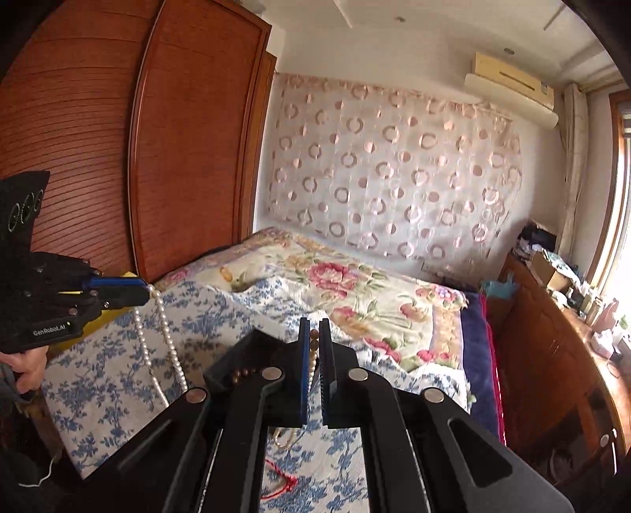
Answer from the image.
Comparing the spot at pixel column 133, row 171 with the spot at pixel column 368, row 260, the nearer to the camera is the spot at pixel column 133, row 171.
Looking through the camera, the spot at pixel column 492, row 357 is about 0.82 m away.
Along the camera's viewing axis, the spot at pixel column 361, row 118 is 1.77 m out.
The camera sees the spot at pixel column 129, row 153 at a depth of 0.65 m.
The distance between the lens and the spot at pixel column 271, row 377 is 0.08 m.
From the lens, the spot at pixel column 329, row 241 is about 2.31 m away.
